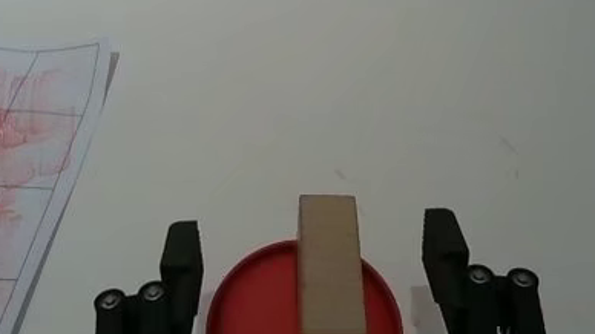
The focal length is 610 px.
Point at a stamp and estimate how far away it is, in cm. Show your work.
Pixel: (327, 273)
Edges: (297, 278), (360, 275)
Apparent span = √((360 − 297)² + (278 − 275)²) = 63 px
Real span ≈ 1.6 cm
Distance = focal length × real span / apparent span = 610 × 1.6 / 63 = 15.5 cm
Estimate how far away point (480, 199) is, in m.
0.241
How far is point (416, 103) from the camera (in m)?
0.271
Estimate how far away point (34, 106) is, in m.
0.258
